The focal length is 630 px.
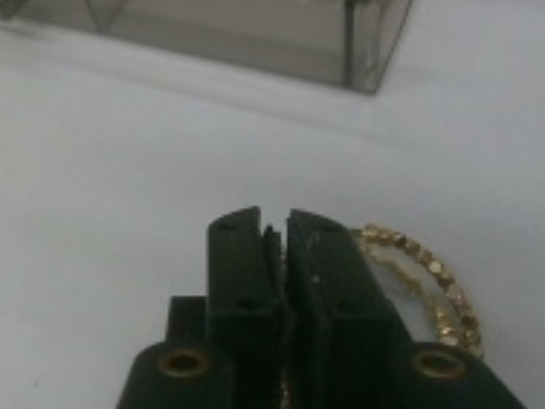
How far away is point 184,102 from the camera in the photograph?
16.4 cm

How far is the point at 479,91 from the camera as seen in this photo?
0.516 ft

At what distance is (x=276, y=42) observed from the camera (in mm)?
153

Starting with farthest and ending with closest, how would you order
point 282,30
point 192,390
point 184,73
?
point 184,73
point 282,30
point 192,390

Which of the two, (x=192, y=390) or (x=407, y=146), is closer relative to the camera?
(x=192, y=390)

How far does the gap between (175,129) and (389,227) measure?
5.9 centimetres

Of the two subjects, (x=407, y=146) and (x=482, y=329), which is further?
(x=407, y=146)

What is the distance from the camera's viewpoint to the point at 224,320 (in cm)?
7.6

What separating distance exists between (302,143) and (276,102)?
0.015 meters

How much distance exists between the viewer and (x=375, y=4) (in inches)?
5.32

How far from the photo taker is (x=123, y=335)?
0.432ft

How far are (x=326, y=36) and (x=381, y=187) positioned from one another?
0.118ft

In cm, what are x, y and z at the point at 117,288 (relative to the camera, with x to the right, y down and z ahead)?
(-3.5, 1.9, 13.8)

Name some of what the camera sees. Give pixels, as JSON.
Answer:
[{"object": "gold beaded bracelet", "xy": [436, 279]}]

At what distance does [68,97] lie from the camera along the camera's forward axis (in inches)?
6.64

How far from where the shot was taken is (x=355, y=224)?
14.1 cm

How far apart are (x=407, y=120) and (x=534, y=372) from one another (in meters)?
0.064

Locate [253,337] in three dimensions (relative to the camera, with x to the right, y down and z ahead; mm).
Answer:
(-2, 16, 76)
